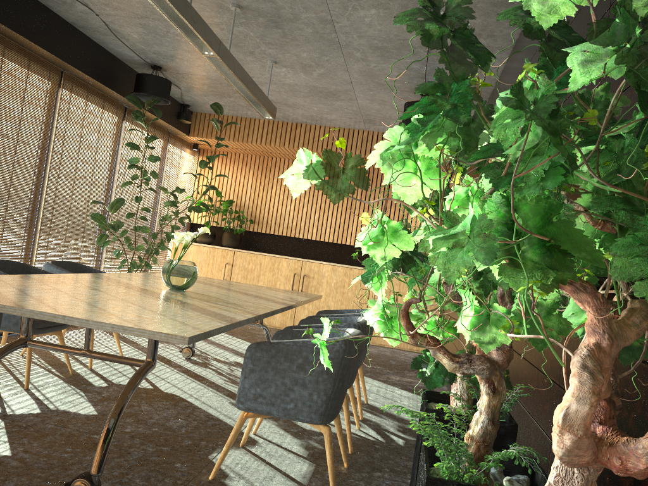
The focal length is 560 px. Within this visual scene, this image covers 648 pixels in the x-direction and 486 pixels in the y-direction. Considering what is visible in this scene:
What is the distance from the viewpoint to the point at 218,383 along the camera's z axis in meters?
5.44

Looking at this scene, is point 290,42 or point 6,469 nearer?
point 6,469

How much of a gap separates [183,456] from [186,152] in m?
7.48

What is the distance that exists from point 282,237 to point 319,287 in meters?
1.48

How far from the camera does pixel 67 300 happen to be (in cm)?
311

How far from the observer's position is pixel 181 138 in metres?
9.86

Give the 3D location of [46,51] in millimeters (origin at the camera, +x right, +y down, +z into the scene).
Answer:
(-2889, -1993, 5843)

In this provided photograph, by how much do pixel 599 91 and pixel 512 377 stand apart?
235 centimetres

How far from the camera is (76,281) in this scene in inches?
163

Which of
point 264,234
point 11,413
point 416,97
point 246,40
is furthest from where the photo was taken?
point 264,234

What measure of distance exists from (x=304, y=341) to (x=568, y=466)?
250cm

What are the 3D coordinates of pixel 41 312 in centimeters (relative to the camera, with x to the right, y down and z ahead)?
(-132, 32, 263)

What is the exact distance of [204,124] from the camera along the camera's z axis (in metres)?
9.55

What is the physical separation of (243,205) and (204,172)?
102 cm

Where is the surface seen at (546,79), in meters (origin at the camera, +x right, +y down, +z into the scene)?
(0.28, -0.20, 0.70)

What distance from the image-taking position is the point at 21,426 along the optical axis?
3634 mm

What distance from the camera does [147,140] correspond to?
24.6 feet

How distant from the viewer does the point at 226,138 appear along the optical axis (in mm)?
9481

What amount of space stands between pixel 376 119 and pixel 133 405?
555cm

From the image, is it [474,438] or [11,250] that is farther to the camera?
[11,250]

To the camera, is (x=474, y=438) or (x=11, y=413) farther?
(x=11, y=413)

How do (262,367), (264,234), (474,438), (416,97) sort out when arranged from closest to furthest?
(474,438), (262,367), (416,97), (264,234)

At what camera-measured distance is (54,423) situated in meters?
3.77
